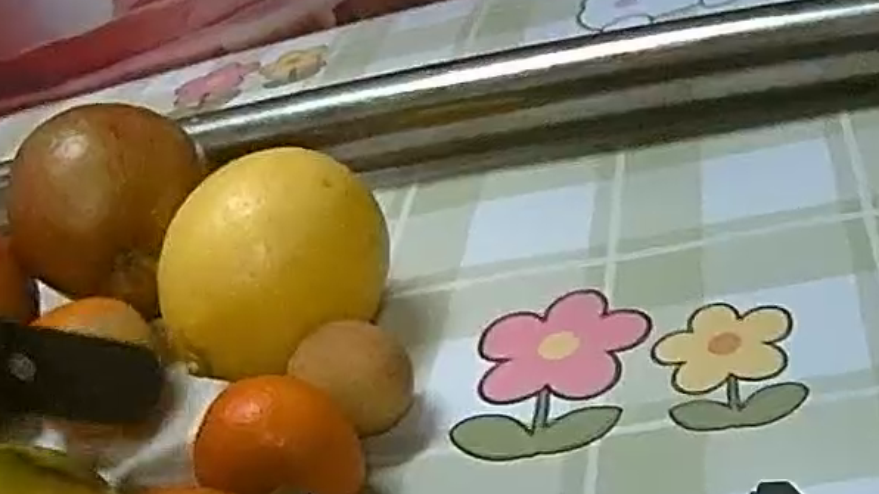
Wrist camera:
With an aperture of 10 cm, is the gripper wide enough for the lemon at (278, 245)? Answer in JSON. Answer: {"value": true}
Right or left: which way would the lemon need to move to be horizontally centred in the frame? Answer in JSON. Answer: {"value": "right"}
